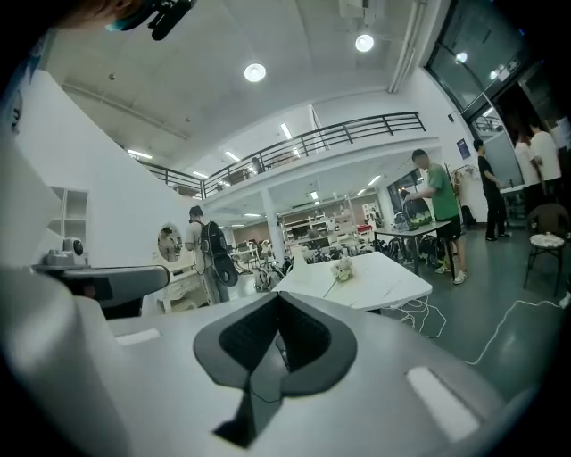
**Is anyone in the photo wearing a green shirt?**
Yes, one person is.

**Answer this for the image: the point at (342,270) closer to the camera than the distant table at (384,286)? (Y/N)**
N

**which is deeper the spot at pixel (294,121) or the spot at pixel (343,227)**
the spot at pixel (294,121)

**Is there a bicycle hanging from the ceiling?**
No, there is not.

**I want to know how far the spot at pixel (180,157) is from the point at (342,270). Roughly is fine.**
around 7.2 m

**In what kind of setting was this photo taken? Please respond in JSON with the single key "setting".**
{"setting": "large indoor workspace"}

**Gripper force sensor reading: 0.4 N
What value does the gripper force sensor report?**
The gripper force sensor reports 0.4 N.

